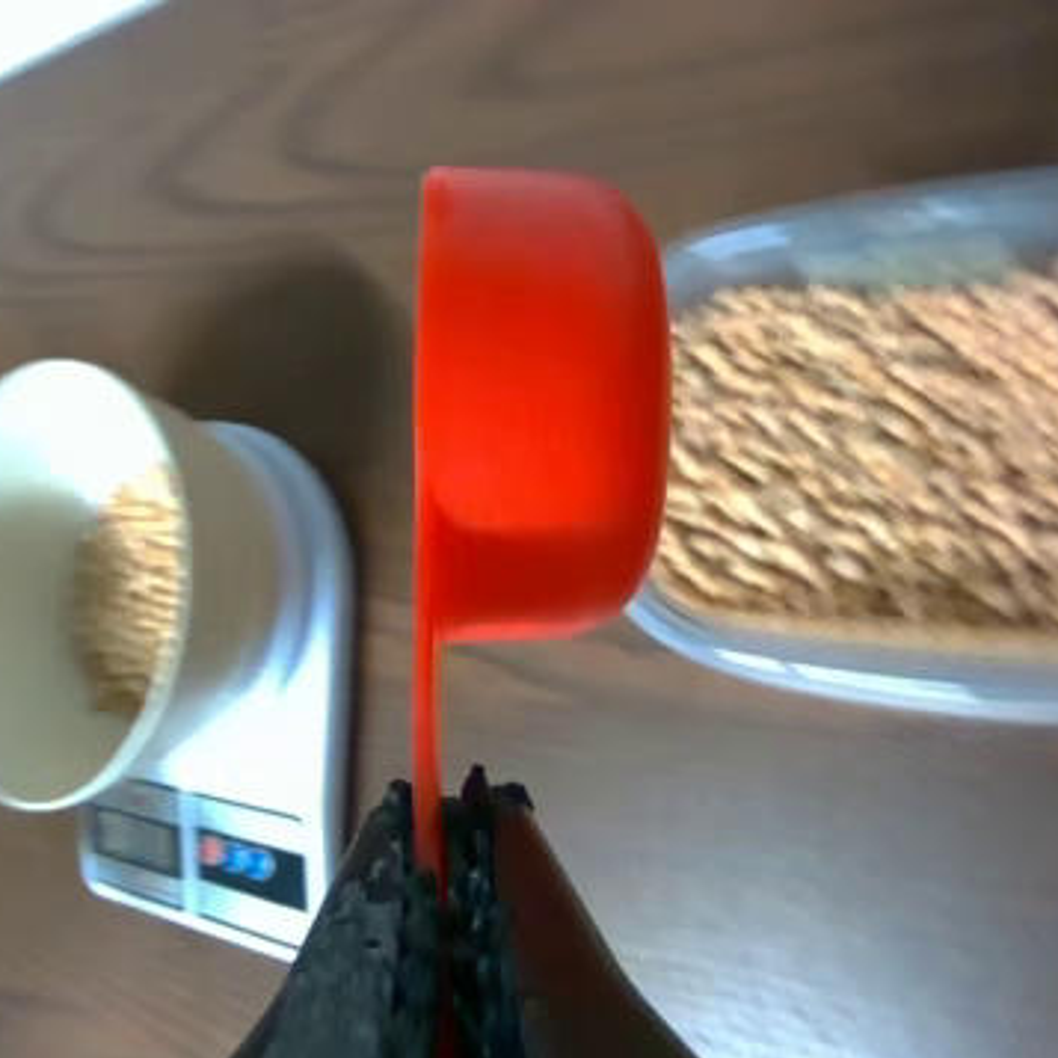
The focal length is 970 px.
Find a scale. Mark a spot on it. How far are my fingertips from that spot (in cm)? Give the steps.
Where the fingertips would meet: pixel (418, 882), depth ~ 9.5 cm
Scale: pixel (214, 828), depth ~ 41.3 cm
Forward = object depth - fingertip depth = 41.3 - 9.5 = 31.8 cm
Right of the fingertips ~ -8.8 cm
Down from the fingertips ~ 9.4 cm
Distance = sqrt(forward**2 + right**2 + down**2) = sqrt(31.8**2 + (-8.8)**2 + 9.4**2) = 34.3 cm
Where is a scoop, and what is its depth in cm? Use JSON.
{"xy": [543, 371], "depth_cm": 10.3}
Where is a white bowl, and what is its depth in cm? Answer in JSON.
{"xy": [63, 431], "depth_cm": 40.7}
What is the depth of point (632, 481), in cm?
10.5
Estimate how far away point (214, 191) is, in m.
0.475
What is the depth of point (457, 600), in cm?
10.5
